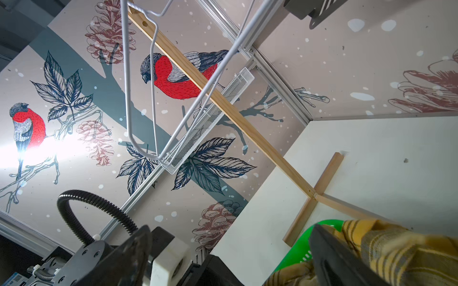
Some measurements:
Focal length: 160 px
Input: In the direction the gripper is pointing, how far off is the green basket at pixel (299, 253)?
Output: ~0.110 meters
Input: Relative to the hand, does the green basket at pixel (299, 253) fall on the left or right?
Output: right
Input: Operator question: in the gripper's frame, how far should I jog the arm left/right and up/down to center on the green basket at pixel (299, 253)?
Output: right 0.122 meters / down 0.206 meters
